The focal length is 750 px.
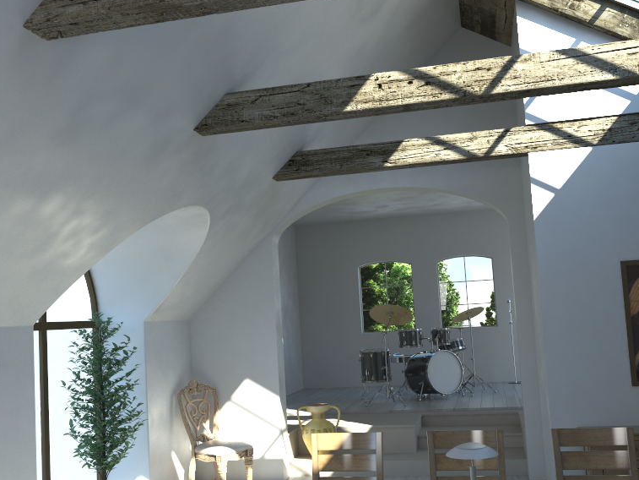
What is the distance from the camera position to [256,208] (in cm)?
743

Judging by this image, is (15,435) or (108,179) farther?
(15,435)

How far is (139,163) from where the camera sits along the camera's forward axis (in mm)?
4988

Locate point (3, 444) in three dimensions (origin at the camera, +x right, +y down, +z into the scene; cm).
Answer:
(-218, 141, 510)

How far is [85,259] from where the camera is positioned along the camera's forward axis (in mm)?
5413

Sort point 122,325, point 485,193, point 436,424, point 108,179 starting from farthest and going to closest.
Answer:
point 436,424
point 485,193
point 122,325
point 108,179

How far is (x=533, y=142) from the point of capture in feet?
21.8

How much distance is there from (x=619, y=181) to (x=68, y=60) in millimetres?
4703

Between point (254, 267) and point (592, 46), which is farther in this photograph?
point (254, 267)

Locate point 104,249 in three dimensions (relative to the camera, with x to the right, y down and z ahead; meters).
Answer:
(-1.60, 0.07, 5.53)

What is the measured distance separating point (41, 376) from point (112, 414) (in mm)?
726

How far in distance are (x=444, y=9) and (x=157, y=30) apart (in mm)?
4035

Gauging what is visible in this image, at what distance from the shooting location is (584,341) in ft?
20.9

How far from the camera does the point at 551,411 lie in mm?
6393

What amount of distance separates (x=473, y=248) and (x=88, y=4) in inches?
413

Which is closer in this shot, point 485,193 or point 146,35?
point 146,35

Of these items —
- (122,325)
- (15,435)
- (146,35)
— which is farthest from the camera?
(122,325)

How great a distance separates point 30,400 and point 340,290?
8.36 meters

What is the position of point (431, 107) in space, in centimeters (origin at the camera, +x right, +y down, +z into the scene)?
(75, -88, 502)

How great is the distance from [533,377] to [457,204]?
4939 mm

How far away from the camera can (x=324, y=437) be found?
483cm

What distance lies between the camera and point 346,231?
1349 centimetres

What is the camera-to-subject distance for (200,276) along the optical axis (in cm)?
768
